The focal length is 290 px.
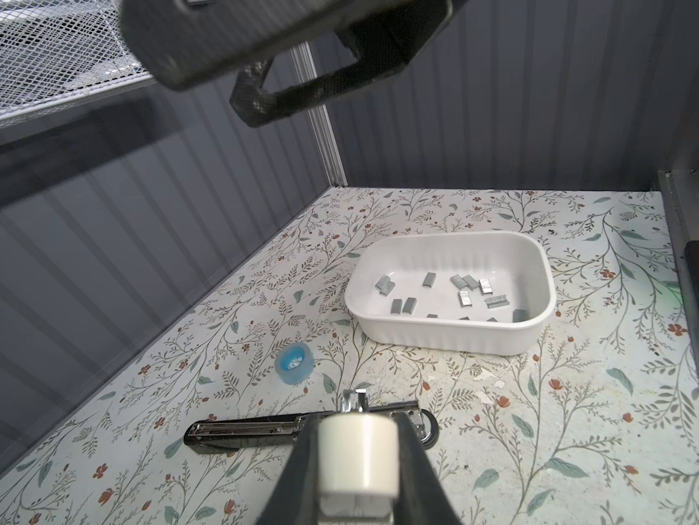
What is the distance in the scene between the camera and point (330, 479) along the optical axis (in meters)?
0.068

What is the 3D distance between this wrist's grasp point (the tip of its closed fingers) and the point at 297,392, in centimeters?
31.7

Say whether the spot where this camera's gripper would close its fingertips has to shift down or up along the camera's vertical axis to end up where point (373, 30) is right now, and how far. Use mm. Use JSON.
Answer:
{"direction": "up", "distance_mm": 149}

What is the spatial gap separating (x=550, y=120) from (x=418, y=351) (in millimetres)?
504

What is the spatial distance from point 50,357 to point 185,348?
19.3 cm

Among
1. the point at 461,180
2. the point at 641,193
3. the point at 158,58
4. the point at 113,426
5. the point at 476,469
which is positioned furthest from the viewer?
the point at 461,180

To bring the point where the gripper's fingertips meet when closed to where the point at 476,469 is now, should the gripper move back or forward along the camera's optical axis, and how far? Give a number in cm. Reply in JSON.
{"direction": "forward", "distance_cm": 17.4}

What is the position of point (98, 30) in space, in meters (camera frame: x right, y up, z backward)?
(-0.311, 0.269, -0.372)

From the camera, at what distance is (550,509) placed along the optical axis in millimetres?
235

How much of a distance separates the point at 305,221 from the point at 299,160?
18.4cm

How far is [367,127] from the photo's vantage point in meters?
0.785

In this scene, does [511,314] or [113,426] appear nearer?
[511,314]

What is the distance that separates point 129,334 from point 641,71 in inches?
38.09

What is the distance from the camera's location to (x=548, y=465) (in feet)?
0.839

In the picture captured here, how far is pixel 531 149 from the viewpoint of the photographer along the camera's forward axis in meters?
0.606

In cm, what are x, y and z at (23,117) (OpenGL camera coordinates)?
(-37.2, 15.5, -34.4)

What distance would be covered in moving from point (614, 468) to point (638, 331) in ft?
0.505

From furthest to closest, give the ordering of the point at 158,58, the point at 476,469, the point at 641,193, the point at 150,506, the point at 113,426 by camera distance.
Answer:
the point at 641,193, the point at 113,426, the point at 150,506, the point at 476,469, the point at 158,58

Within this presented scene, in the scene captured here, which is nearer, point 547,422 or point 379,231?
point 547,422

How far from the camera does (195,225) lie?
621mm

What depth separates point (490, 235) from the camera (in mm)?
415

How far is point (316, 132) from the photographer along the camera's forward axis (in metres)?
0.855

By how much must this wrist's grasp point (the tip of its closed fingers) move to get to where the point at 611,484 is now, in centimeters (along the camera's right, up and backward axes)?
(21.3, -11.8, -14.1)

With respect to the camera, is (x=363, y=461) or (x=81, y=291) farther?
(x=81, y=291)

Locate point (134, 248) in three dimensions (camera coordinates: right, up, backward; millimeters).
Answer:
(-387, 23, -539)

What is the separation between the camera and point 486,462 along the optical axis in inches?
10.62

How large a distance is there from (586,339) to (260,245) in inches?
26.39
